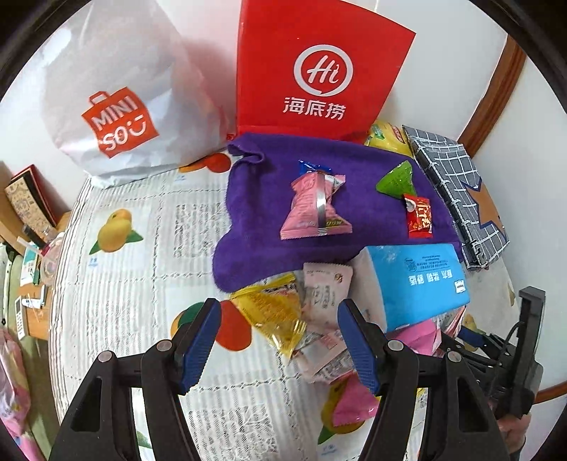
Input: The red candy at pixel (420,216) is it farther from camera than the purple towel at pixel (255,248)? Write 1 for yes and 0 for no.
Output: 1
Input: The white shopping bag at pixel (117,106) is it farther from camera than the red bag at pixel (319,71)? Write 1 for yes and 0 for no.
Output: 0
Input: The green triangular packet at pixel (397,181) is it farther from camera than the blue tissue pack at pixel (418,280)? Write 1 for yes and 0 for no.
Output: 1
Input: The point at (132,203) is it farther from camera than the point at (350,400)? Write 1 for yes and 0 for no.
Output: 1
